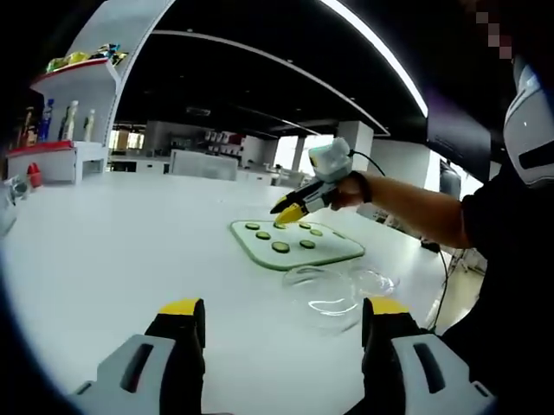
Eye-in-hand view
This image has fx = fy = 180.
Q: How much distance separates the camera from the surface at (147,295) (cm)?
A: about 13.6 centimeters
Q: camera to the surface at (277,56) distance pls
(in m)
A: about 2.117 meters
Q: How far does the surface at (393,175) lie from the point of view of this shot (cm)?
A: about 444.1 centimeters
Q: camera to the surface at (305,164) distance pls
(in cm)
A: about 603.0 centimeters
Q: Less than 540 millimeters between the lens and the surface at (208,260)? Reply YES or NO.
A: YES
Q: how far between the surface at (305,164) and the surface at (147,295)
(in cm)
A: about 618.4 centimeters
